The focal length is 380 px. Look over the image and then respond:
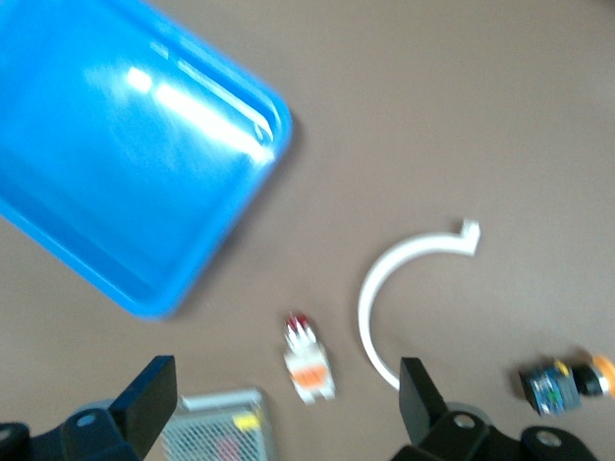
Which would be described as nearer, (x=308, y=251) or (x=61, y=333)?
(x=308, y=251)

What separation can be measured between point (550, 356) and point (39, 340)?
1.795ft

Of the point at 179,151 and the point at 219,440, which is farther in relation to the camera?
the point at 179,151

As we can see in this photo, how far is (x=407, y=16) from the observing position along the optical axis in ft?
1.25

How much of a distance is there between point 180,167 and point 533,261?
0.38m

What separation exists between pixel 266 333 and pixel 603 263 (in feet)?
1.13

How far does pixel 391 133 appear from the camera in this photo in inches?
15.16

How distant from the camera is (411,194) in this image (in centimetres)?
38.5

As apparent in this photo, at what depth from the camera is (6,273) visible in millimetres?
426

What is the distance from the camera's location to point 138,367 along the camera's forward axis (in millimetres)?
416

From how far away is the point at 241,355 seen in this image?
0.41 m

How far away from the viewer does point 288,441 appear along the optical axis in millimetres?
403

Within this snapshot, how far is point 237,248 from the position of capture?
402 millimetres

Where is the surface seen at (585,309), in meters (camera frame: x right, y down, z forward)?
(0.276, 0.078, 0.372)

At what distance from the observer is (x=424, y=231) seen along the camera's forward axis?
385mm

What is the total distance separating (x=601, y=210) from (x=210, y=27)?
436 mm

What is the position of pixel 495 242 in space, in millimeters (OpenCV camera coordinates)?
(189, 12, 379)

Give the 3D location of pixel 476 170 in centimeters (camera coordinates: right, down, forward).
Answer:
(17.0, -6.0, 37.8)

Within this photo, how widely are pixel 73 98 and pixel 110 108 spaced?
4.4 cm

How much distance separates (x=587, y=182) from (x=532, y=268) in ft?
0.33

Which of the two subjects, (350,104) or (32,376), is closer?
(350,104)
